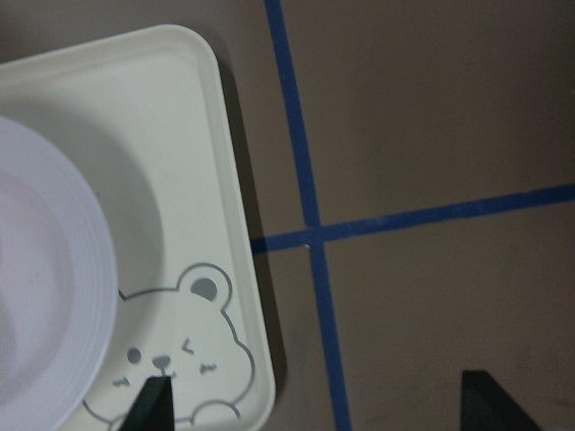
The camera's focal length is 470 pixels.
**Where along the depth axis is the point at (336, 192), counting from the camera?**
290mm.

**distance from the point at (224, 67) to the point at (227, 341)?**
173mm.

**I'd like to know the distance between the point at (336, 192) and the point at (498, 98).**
111mm.

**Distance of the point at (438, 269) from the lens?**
283mm.

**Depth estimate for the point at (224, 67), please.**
298mm.

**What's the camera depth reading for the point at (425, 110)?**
286mm.

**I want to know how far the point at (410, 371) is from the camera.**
284mm.

